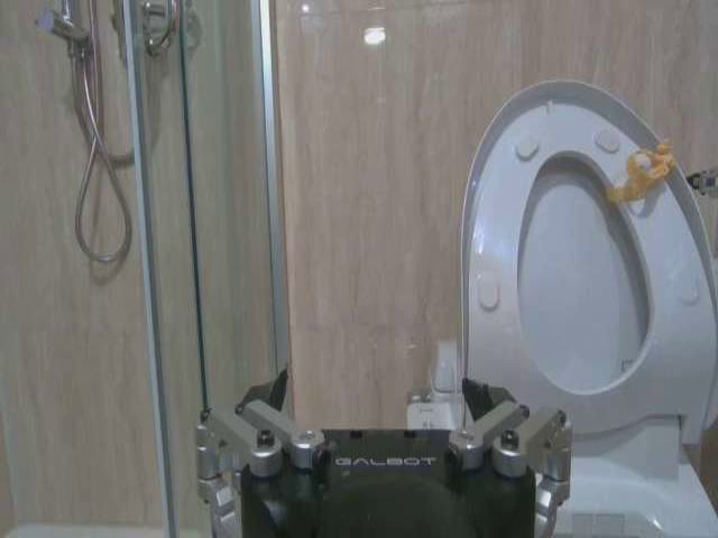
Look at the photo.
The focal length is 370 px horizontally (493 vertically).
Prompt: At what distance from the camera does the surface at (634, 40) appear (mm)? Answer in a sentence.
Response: Along the camera's viewing axis, the surface at (634, 40) is 836 mm out.

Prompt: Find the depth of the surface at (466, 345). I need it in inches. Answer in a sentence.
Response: The camera sees the surface at (466, 345) at a depth of 22.7 in.

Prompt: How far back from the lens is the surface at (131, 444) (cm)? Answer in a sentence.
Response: The surface at (131, 444) has a depth from the camera of 102.1 cm.

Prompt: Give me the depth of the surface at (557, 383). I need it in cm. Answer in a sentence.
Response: Measured from the camera, the surface at (557, 383) is 56.6 cm away.

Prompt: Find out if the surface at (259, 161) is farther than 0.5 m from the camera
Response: yes

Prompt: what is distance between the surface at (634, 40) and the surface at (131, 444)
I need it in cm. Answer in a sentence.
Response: The distance of the surface at (634, 40) from the surface at (131, 444) is about 151.6 cm.

